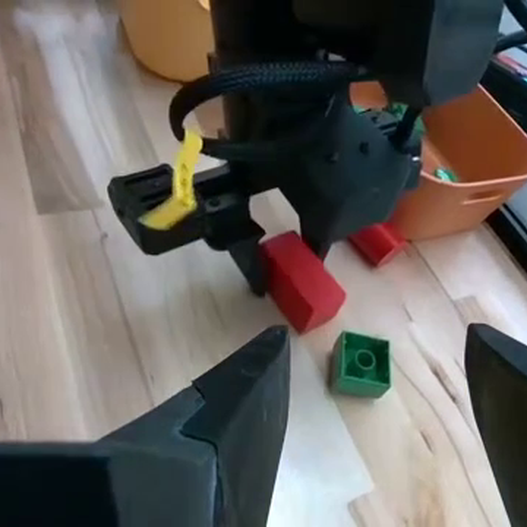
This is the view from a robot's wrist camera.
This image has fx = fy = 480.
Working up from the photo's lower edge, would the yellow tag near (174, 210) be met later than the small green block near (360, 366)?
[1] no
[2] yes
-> [2]
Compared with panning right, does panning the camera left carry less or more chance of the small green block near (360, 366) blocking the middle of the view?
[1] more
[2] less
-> [2]
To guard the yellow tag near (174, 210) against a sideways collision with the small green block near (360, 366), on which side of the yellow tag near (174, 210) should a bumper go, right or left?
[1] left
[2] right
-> [2]
